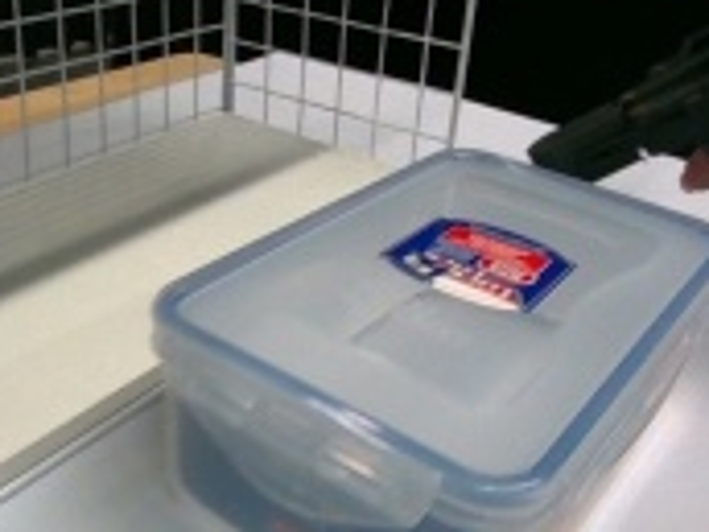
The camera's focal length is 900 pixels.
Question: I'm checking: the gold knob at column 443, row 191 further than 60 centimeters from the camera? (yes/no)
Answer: Gold knob not found

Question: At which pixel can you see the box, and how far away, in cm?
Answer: column 443, row 377, 23.9 centimeters

